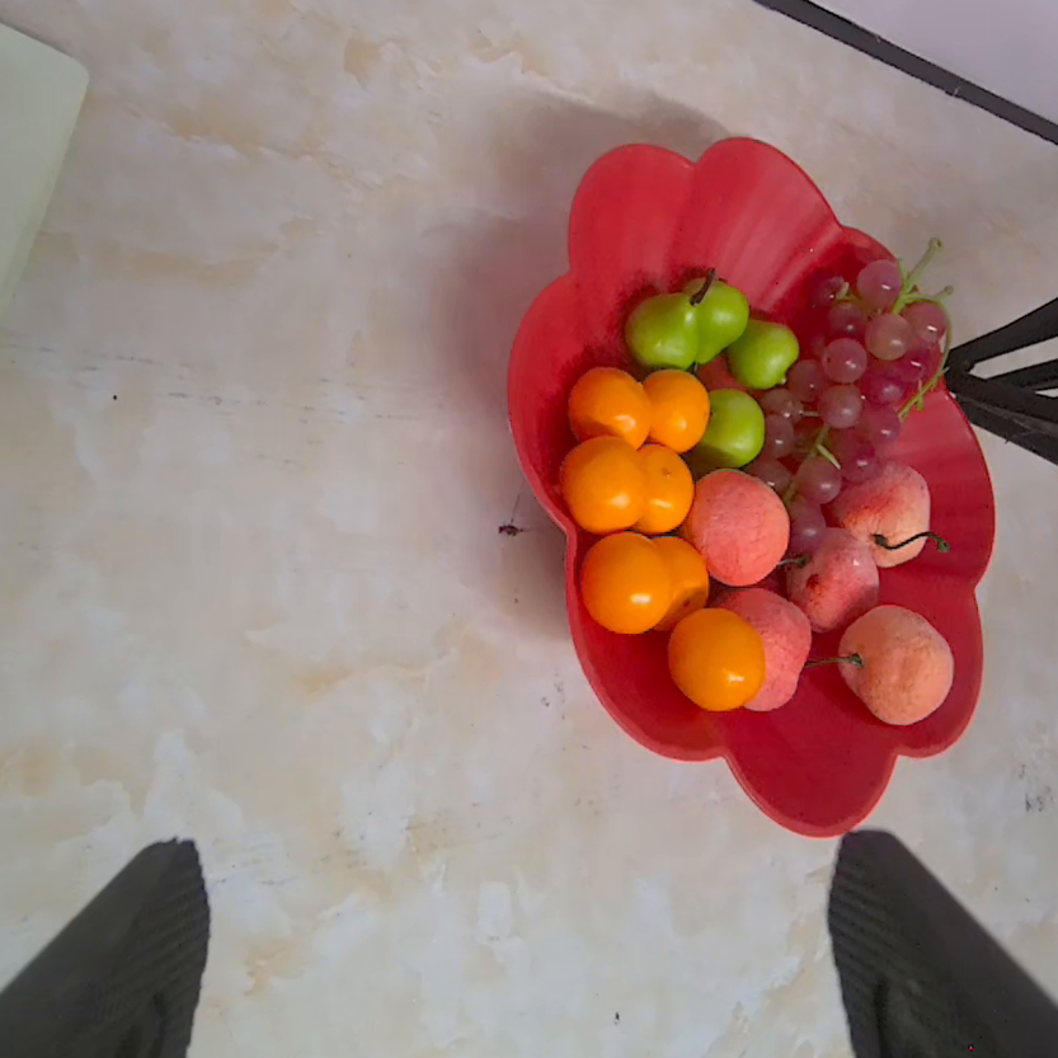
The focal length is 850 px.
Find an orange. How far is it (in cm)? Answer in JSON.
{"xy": [715, 649], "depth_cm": 28.5}
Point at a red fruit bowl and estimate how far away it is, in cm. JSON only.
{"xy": [664, 221], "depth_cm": 35.6}
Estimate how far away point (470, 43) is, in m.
0.37
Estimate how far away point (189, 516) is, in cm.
26.1
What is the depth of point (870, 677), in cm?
32.6
